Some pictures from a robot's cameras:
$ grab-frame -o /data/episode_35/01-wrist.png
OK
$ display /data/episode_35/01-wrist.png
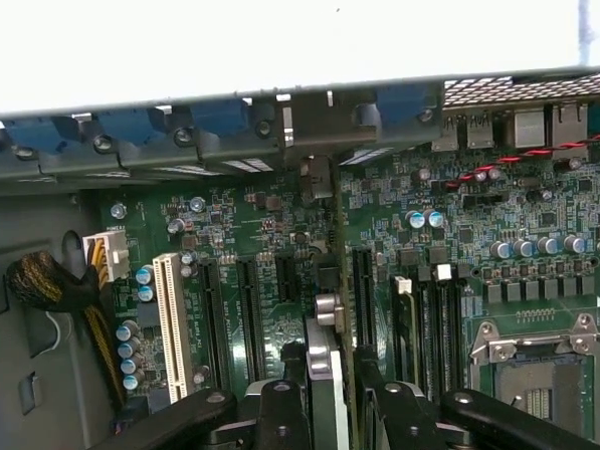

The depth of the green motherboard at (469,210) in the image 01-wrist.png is 0.211 metres.
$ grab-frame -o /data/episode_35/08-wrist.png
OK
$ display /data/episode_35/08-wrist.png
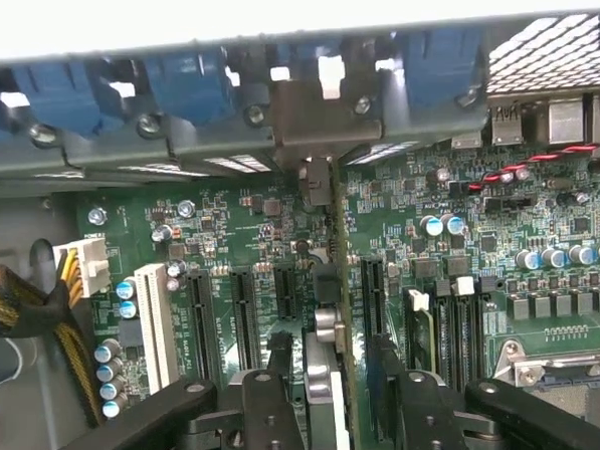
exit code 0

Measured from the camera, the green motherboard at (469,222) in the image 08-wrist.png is 0.187 metres away.
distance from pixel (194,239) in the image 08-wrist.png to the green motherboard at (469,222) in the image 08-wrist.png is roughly 0.131 metres
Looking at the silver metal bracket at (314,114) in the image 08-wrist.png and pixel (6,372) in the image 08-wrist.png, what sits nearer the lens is the silver metal bracket at (314,114) in the image 08-wrist.png.
